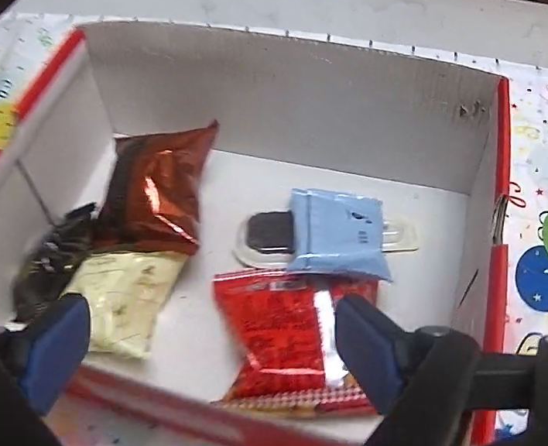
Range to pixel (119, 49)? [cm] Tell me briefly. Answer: Somewhere near 37.0 cm.
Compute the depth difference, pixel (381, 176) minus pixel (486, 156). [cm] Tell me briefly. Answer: 7.4 cm, approximately.
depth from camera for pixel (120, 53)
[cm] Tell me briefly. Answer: Around 37.3 cm.
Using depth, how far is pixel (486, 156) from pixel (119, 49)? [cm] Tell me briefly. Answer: ~24.9 cm
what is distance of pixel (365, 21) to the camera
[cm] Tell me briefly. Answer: Looks like 51.1 cm.
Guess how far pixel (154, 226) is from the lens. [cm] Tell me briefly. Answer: About 33.6 cm.
